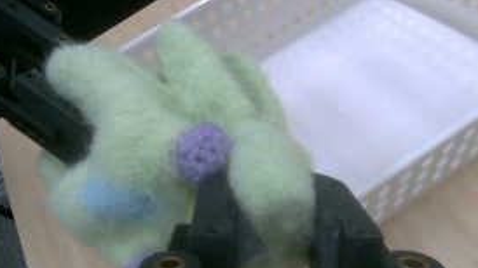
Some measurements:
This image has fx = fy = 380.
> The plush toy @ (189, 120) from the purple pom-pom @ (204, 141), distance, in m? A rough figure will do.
distance from the plush toy @ (189, 120) to the purple pom-pom @ (204, 141) is roughly 0.01 m
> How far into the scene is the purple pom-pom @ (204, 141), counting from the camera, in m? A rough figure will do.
The purple pom-pom @ (204, 141) has a depth from the camera of 0.09 m.
